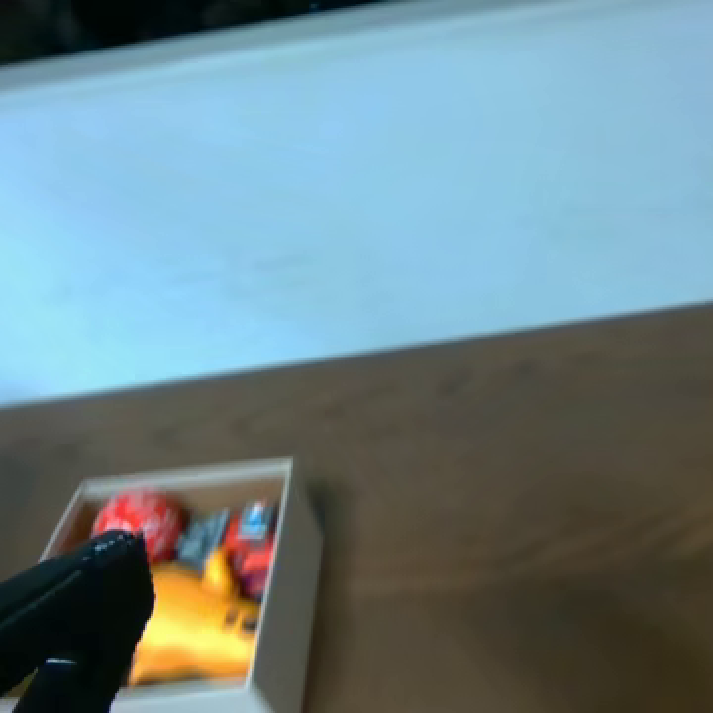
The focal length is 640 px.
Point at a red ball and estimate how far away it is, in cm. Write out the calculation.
Pixel: (141, 511)
Edges: (106, 503), (177, 538)
Size in the image = √((177 - 106)² + (538 - 503)²) = 79 px
Real size ≈ 6.4 cm
Distance = focal length × real size / size in the image = 640 × 6.4 / 79 = 51.8 cm
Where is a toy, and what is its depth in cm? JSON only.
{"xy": [203, 622], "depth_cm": 45.1}
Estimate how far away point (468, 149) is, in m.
0.664
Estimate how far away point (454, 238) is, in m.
0.725
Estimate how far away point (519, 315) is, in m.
0.793
